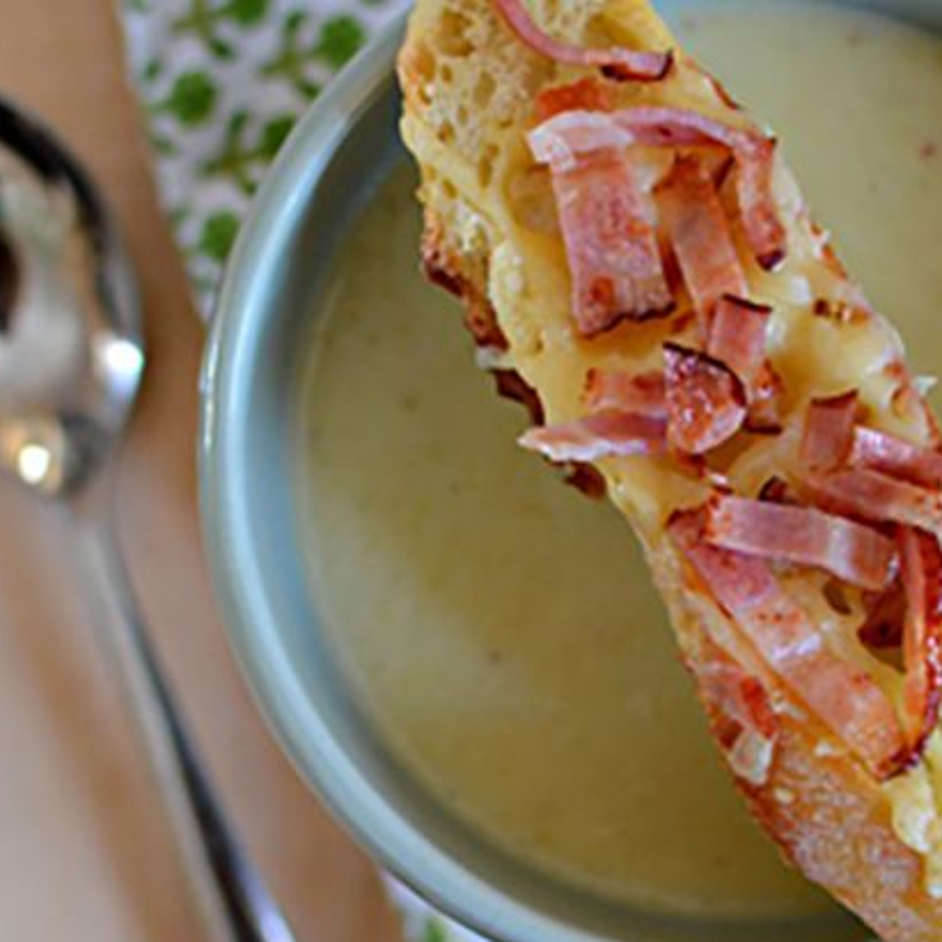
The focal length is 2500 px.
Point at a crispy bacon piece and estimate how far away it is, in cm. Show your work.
Pixel: (791, 645)
Edge pixels: (672, 516), (895, 755)
Size in the image = √((895 − 672)² + (755 − 516)²) = 327 px
Actual size ≈ 4.0 cm
Depth = focal length × actual size ÷ size in the image = 2500 × 4.0 ÷ 327 = 30.6 cm
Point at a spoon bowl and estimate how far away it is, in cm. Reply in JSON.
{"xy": [24, 292], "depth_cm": 39.9}
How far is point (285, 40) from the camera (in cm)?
39.0
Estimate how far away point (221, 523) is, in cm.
35.1
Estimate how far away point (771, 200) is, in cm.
31.7
